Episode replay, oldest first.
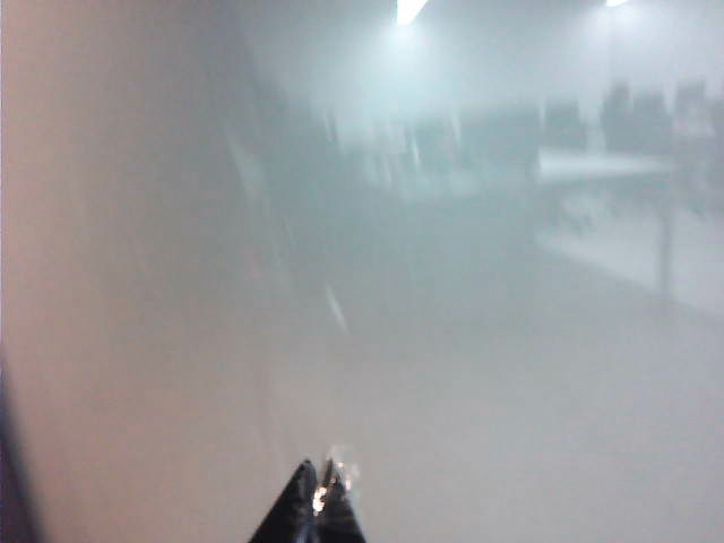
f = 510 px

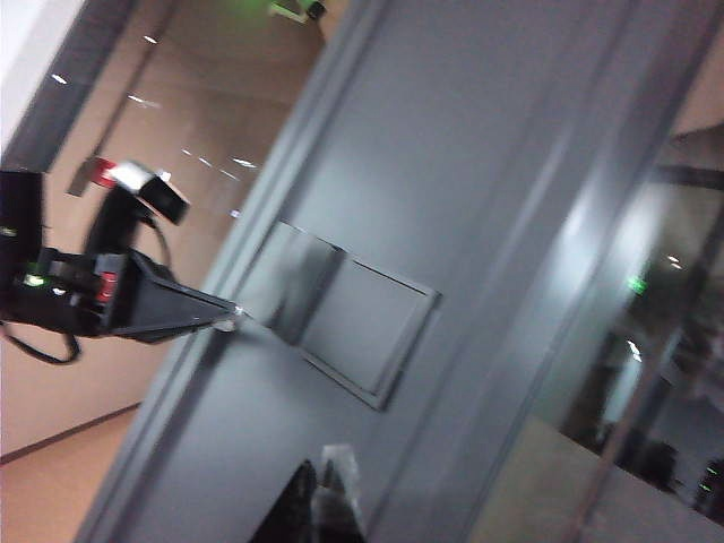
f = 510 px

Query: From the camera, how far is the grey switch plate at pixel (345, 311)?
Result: 392 mm
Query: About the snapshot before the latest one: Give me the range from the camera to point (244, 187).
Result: 350 mm
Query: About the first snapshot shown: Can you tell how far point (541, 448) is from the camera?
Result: 371 mm
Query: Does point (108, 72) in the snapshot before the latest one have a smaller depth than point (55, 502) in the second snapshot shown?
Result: Yes
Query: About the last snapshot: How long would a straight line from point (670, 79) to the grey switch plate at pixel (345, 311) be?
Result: 269 mm
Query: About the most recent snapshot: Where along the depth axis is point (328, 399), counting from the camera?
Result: 385 mm
